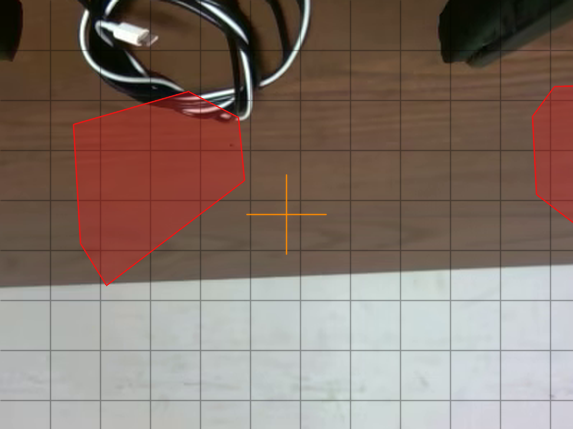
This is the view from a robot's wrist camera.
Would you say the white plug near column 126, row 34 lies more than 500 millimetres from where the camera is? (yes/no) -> No.
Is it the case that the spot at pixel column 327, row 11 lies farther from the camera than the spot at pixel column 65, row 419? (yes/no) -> No.
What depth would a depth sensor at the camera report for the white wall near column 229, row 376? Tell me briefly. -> I'd estimate 555 millimetres.
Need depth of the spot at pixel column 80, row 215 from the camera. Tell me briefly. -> Maybe 487 millimetres.
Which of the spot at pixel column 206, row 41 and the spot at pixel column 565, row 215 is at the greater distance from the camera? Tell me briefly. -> The spot at pixel column 565, row 215.
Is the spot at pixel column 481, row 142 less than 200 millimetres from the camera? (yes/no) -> No.
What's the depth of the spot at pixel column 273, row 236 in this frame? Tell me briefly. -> About 518 millimetres from the camera.
